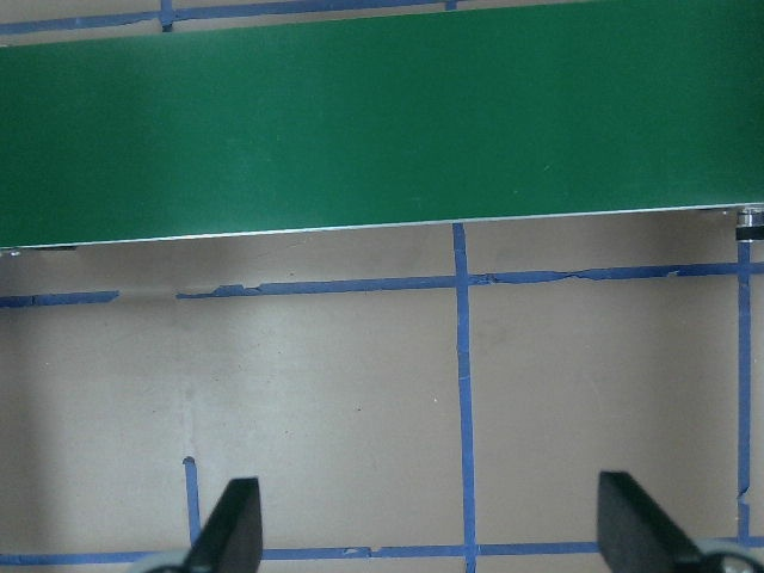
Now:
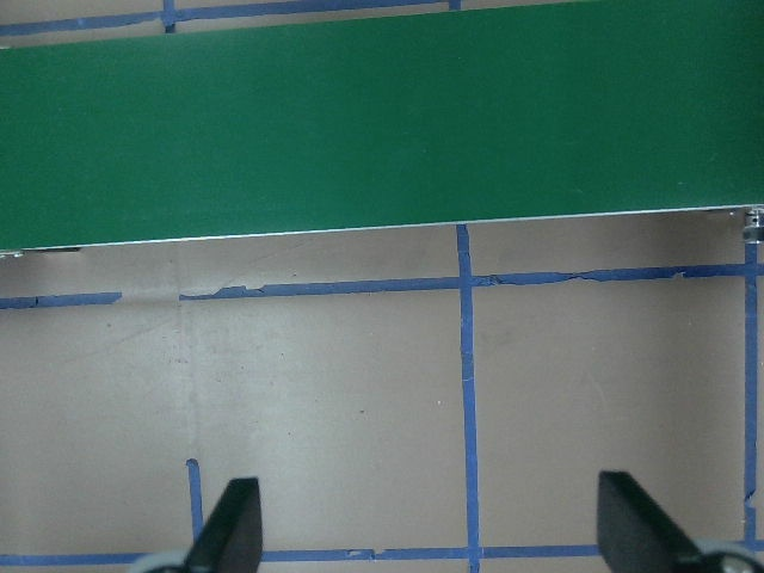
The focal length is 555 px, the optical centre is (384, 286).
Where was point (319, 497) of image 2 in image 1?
[316, 495]
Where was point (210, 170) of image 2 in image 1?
[208, 168]
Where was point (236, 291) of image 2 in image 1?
[234, 290]
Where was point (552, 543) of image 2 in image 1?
[547, 541]
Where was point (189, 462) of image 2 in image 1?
[186, 461]
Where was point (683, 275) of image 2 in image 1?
[677, 273]
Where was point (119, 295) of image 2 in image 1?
[116, 294]
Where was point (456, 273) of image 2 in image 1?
[452, 272]
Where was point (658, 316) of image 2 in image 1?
[653, 315]
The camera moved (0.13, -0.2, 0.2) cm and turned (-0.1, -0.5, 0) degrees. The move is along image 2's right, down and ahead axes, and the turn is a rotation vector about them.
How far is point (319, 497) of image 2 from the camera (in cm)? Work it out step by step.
Match in image 1: (316, 495)
Lens distortion: small
Corrected for the turn = (316, 495) rotated by (0.1, 0.5, 0) degrees = (321, 494)
Shift in y = 494 - 497 = -3 px, too small to triangulate
Depth ≈ 49.1 cm
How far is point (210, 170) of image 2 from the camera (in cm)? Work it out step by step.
Match in image 1: (208, 168)
Lens distortion: small
Corrected for the turn = (208, 168) rotated by (0.1, 0.5, 0) degrees = (213, 167)
Shift in x = 213 - 210 = 3 px, too small to triangulate
Depth ≈ 40.8 cm
